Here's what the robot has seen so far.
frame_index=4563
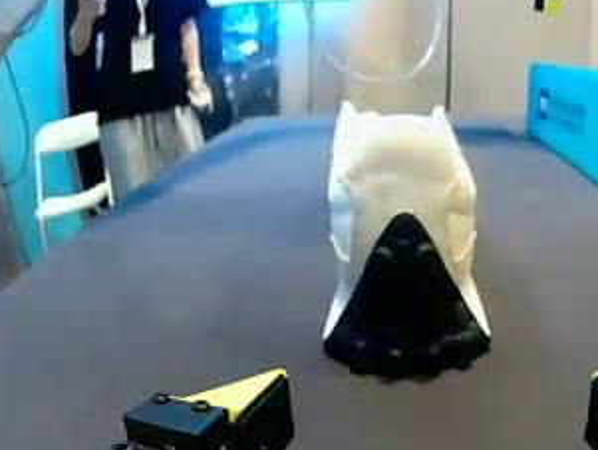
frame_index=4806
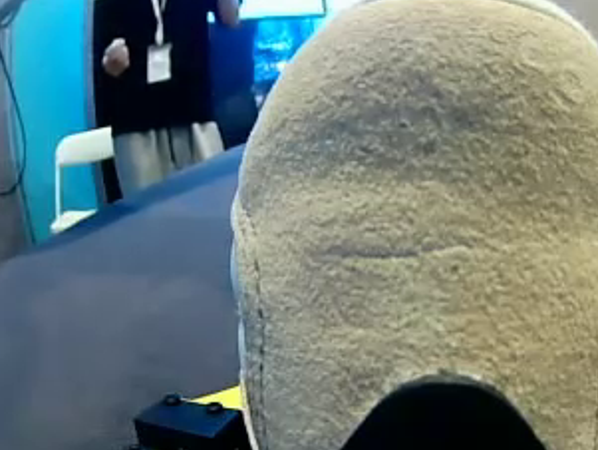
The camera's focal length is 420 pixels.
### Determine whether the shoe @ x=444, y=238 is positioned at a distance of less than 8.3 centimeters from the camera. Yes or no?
yes

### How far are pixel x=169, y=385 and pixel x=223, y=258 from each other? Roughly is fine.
13 centimeters

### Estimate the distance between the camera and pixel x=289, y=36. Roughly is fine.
217 centimeters

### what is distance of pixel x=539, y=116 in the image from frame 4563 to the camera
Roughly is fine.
63 centimeters

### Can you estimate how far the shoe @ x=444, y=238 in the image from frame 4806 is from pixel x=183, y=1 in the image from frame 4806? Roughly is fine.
143 centimeters

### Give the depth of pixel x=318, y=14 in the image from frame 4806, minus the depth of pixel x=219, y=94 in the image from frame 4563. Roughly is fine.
-57 centimeters

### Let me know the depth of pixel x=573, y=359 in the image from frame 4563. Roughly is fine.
18 centimeters

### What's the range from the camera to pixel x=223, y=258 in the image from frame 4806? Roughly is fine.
29 centimeters

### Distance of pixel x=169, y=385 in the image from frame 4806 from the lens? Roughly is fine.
17 centimeters

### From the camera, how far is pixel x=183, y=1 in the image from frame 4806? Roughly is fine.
121 centimeters

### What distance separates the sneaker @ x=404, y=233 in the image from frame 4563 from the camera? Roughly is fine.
18 centimeters

